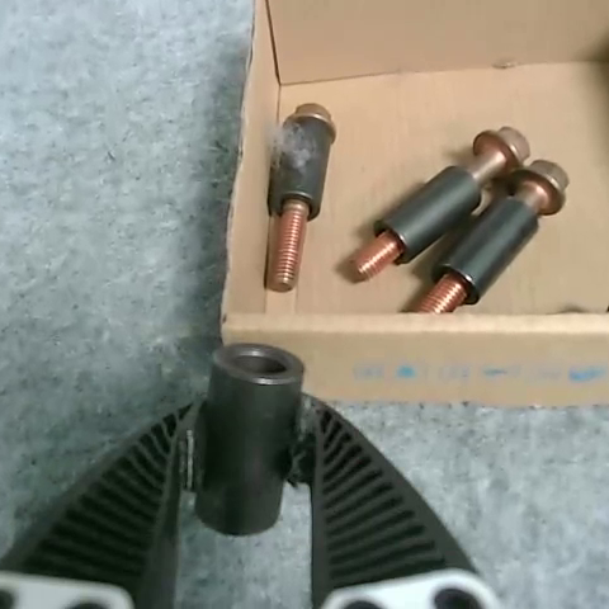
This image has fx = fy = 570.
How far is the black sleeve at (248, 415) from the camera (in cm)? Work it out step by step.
Real span ≈ 4.1 cm
Edge pixels: (219, 532), (266, 345)
Span in the image = √((266 - 219)² + (532 - 345)²) = 193 px
Distance = focal length × real span / span in the image = 570 × 4.1 / 193 = 12.1 cm
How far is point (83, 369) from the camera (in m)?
0.19
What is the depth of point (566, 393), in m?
0.16
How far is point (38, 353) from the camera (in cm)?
19.5
